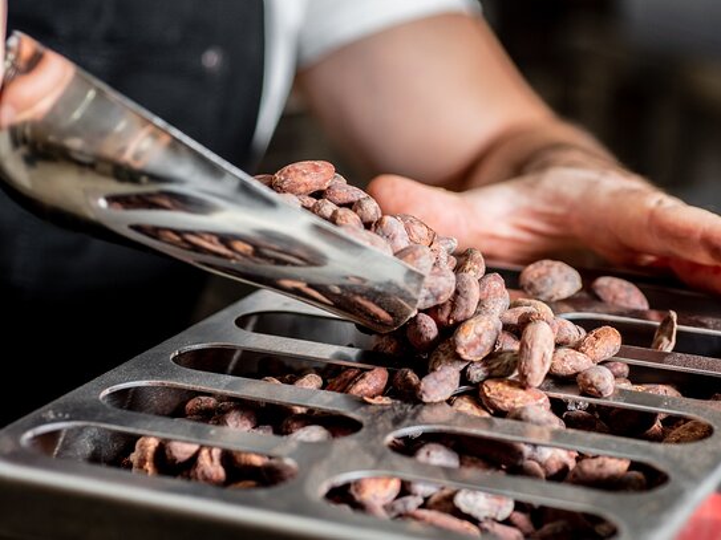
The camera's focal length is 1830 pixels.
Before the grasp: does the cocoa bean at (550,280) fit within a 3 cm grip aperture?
Yep
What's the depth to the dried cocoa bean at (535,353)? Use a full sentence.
The camera is separated from the dried cocoa bean at (535,353) by 59.4 cm.
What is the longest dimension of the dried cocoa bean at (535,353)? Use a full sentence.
The physical length of the dried cocoa bean at (535,353) comes to roughly 2.1 cm.
